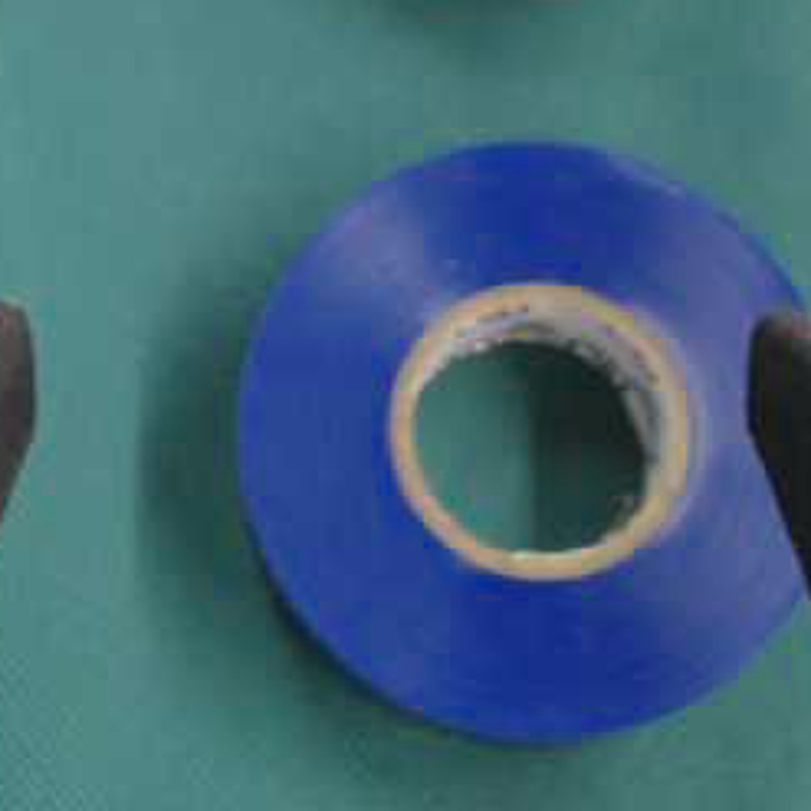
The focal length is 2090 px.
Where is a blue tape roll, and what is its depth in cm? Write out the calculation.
Position in the image: (497, 244)
Opposite edges: (520, 146), (520, 740)
Size in the image = 740 − 146 = 594 px
Actual size ≈ 7.4 cm
Distance from the camera = focal length × actual size ÷ size in the image = 2090 × 7.4 ÷ 594 = 26.0 cm
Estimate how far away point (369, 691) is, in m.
0.253
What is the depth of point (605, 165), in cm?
26.7
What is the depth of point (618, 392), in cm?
27.6
